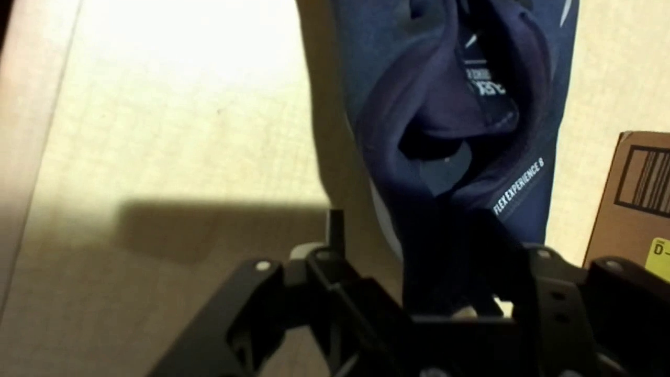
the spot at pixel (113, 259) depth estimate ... 0.17 m
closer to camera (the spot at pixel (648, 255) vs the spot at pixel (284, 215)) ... the spot at pixel (284, 215)
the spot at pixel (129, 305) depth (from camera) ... 0.18 m
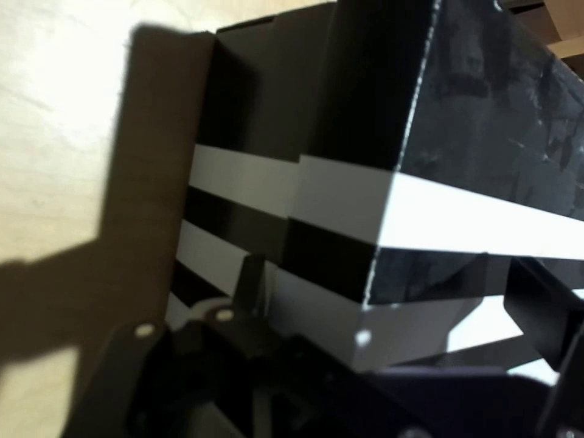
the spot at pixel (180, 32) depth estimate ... 0.21 m
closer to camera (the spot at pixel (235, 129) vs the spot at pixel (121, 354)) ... the spot at pixel (121, 354)
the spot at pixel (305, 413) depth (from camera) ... 0.08 m
